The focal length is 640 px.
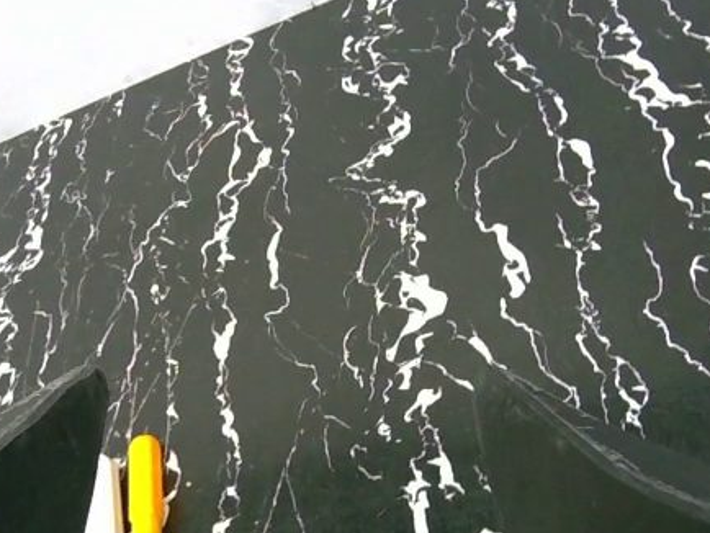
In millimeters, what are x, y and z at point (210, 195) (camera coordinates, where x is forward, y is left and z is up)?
(489, 112, 54)

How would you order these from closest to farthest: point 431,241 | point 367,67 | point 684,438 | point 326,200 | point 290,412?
point 684,438, point 290,412, point 431,241, point 326,200, point 367,67

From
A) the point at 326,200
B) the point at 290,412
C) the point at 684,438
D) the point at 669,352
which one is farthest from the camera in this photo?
the point at 326,200

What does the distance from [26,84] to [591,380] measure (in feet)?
1.934

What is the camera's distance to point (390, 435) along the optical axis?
1.059 feet

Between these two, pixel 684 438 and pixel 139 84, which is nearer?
pixel 684 438

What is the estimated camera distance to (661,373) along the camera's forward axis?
300 millimetres

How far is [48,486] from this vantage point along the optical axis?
10.4cm

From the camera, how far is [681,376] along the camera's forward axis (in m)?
0.296

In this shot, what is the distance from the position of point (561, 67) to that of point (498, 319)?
19.6 cm

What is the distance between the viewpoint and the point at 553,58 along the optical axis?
451mm

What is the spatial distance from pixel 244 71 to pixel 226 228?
0.621 feet

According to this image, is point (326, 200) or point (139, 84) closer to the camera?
point (326, 200)

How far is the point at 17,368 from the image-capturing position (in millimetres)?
446

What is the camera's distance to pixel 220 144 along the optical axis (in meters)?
0.523

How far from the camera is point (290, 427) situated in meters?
0.343

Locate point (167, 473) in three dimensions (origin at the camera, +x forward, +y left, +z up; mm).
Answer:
(351, 107, -118)

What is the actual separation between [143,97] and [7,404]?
325 mm

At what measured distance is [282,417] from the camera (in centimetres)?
34.9

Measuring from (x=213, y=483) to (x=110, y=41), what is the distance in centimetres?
45.1

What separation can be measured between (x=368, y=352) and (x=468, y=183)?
127mm

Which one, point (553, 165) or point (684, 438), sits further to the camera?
point (553, 165)

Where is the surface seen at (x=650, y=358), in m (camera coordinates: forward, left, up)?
(0.306, -0.136, -0.043)
